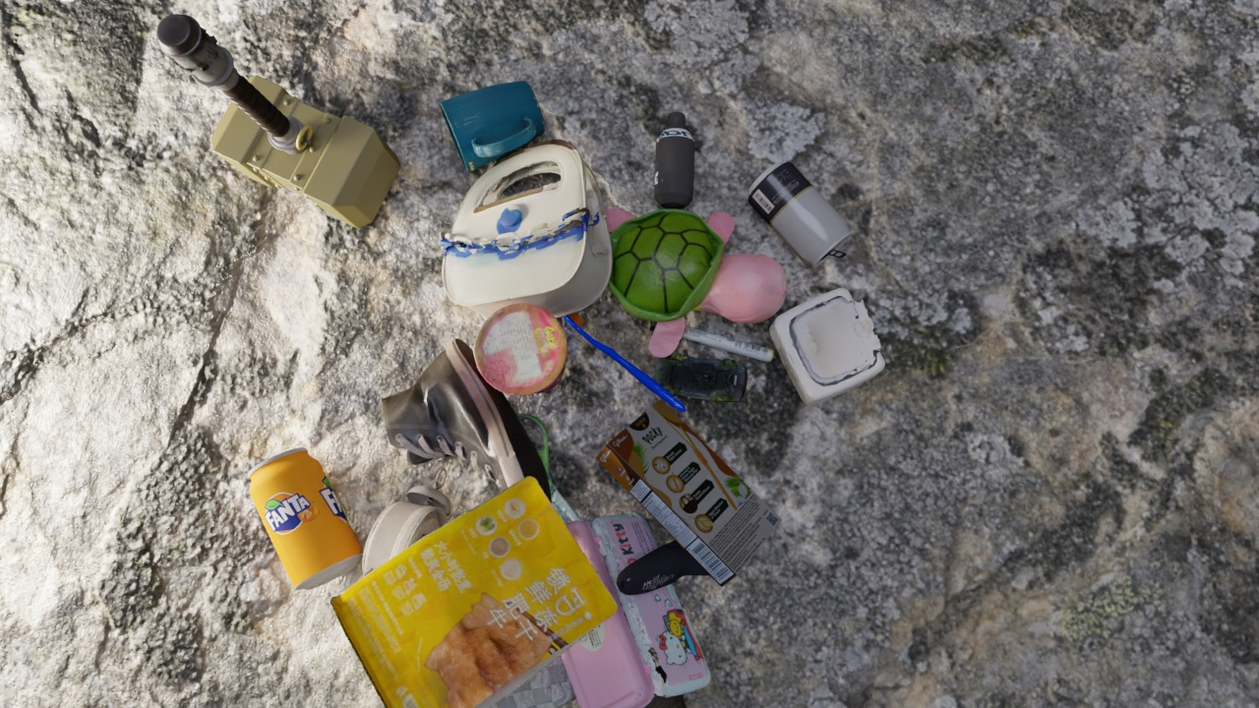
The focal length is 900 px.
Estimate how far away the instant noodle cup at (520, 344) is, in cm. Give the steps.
Edge pixels: (473, 350), (567, 350)
Actual size ≈ 10.3 cm
Apparent size = 567 - 473 = 94 px
Distance from the camera = focal length · actual size / apparent size = 900 · 10.3 / 94 = 98.6 cm
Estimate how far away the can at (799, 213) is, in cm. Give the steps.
Edge pixels: (762, 172), (842, 256)
Actual size ≈ 13.0 cm
Apparent size = √((842 - 762)² + (256 - 172)²) = 116 px
Distance from the camera = focal length · actual size / apparent size = 900 · 13.0 / 116 = 100.9 cm
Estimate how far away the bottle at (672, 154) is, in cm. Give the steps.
Edge pixels: (677, 111), (672, 208)
Actual size ≈ 11.2 cm
Apparent size = √((677 - 672)² + (208 - 111)²) = 97 px
Distance from the camera = focal length · actual size / apparent size = 900 · 11.2 / 97 = 103.9 cm
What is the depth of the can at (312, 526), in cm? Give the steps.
Edge pixels: (274, 457), (333, 579)
Actual size ≈ 15.0 cm
Apparent size = √((333 - 274)² + (579 - 457)²) = 136 px
Distance from the camera = focal length · actual size / apparent size = 900 · 15.0 / 136 = 99.3 cm
